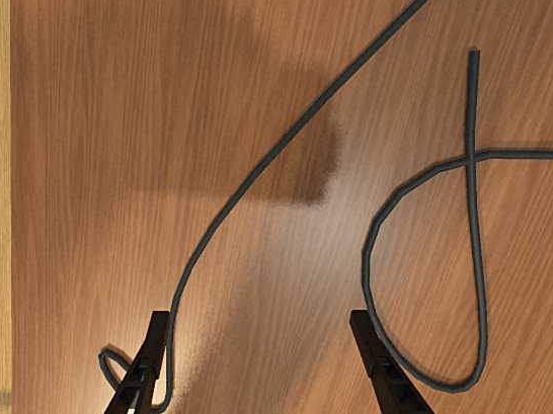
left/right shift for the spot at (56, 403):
15.7 cm left
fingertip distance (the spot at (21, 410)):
27.8 cm
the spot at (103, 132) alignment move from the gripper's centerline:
9.2 cm left, 3.8 cm up
